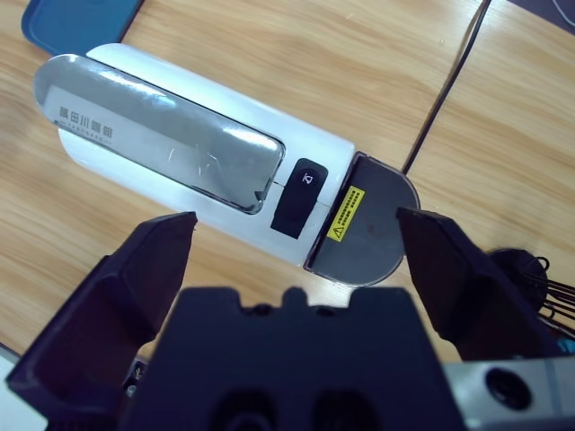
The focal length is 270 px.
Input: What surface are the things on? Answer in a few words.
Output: A light wooden surface
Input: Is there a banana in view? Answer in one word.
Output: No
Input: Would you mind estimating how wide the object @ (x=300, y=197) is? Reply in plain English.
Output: It's about 0.8 inches across.
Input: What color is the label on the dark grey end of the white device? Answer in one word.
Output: Yellow
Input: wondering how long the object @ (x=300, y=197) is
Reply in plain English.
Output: Roughly 1.9 inches at its longest.
